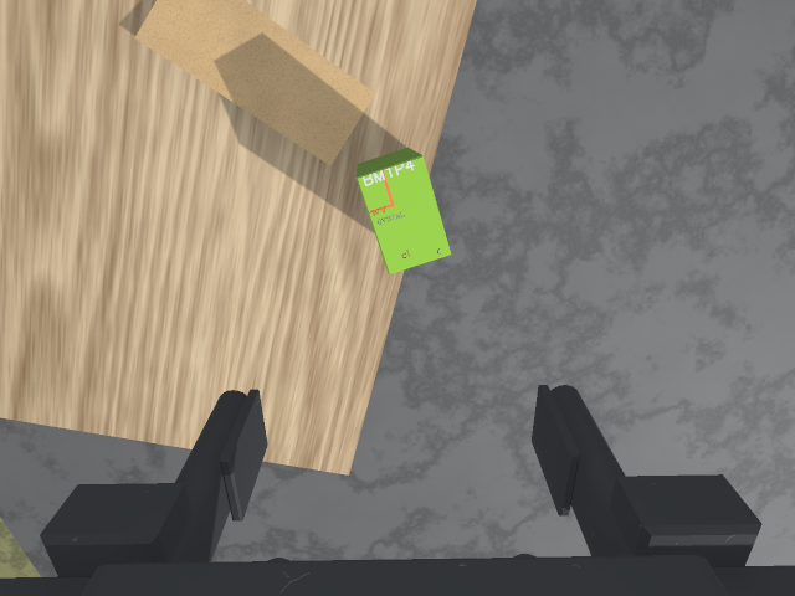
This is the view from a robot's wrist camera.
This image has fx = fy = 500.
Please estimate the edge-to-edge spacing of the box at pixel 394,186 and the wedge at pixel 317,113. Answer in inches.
0.6 in
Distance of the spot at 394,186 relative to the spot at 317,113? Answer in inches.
4.1 in
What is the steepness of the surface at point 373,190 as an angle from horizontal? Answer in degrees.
0 degrees
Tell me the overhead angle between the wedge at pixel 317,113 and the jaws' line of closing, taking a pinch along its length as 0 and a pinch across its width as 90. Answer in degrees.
34 degrees
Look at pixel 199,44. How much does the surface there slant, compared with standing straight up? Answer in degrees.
78 degrees
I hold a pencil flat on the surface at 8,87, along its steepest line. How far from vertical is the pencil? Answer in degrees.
90 degrees
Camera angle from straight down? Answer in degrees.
20 degrees
